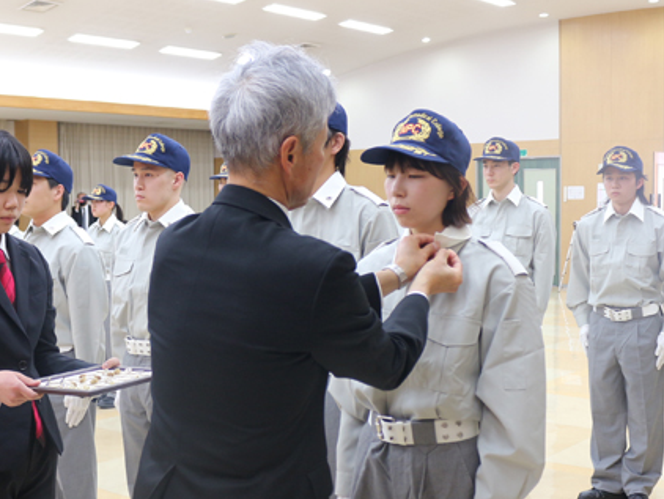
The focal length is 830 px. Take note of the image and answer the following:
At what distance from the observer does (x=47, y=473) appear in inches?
87.8

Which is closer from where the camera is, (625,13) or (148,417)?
(148,417)

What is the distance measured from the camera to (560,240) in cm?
1787

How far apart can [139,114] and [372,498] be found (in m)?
18.6

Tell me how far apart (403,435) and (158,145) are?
1956 millimetres

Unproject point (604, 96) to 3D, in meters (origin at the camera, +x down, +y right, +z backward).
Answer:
(-3.03, 5.44, -16.87)

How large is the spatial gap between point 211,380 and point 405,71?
18870mm

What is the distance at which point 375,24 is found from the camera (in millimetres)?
16845

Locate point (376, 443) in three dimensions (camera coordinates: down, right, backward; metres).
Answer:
(0.50, 0.11, -2.09)

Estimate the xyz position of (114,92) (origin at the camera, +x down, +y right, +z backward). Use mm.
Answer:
(-3783, -5258, -20030)

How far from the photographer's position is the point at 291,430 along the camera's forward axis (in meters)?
1.48

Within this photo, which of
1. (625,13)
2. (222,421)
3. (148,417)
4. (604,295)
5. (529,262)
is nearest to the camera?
(222,421)

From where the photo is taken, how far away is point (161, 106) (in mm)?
20437

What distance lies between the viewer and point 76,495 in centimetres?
365

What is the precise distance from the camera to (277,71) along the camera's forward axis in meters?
1.52

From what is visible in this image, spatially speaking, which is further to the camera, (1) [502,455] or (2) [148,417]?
(2) [148,417]

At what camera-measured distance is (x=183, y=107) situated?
20955 mm

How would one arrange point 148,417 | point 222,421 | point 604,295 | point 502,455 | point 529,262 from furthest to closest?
point 529,262
point 604,295
point 148,417
point 502,455
point 222,421

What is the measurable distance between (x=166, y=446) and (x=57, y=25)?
1488 cm

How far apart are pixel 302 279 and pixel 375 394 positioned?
70cm

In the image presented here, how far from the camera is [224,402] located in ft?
4.77

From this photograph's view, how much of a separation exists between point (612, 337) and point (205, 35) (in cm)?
1329

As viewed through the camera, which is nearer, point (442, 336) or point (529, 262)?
point (442, 336)
